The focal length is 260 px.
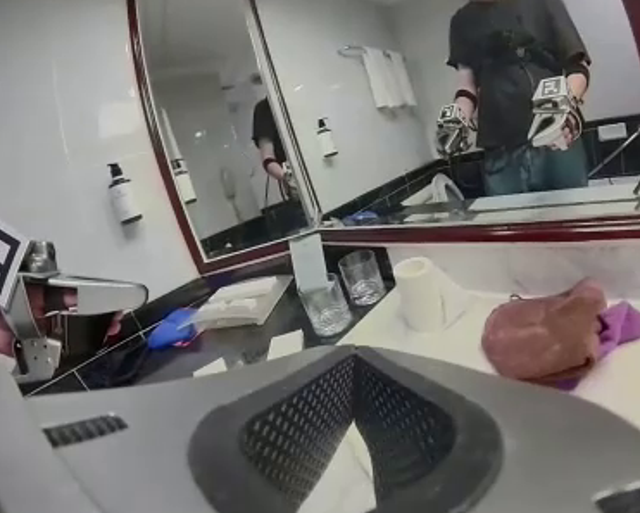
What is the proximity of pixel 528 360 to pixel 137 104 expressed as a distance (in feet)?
3.42

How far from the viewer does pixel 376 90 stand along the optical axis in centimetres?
121.8

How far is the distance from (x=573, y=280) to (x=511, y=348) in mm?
151

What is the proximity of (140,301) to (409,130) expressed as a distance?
1.68m

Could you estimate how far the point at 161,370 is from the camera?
543mm

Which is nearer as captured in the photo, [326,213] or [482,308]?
[482,308]

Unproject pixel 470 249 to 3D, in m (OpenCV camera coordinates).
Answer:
(0.245, -0.005, 0.384)

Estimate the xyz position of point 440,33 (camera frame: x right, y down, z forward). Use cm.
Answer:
(76.4, -145.3, 120.3)

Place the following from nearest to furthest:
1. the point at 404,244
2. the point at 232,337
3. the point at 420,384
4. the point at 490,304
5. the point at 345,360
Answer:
the point at 420,384 → the point at 345,360 → the point at 490,304 → the point at 404,244 → the point at 232,337

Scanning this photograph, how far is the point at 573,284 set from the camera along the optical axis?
275 millimetres

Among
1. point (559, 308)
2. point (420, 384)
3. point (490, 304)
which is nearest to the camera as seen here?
point (420, 384)

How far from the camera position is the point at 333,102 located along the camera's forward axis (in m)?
1.09

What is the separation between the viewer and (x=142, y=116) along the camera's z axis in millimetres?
646

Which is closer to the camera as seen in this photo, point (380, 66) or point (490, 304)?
point (490, 304)

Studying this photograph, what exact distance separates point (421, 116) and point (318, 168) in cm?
108.1

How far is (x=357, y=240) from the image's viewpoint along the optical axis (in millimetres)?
575

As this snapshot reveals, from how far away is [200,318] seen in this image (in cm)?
64.8

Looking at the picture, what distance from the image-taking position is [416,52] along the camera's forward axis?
1.37 metres

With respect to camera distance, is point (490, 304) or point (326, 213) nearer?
point (490, 304)

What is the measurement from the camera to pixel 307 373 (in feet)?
0.31

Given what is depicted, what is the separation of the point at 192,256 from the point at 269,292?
0.31 meters

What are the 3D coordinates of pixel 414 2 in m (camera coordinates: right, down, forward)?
(0.602, -1.724, 1.187)

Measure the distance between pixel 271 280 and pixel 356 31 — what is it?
1449 millimetres
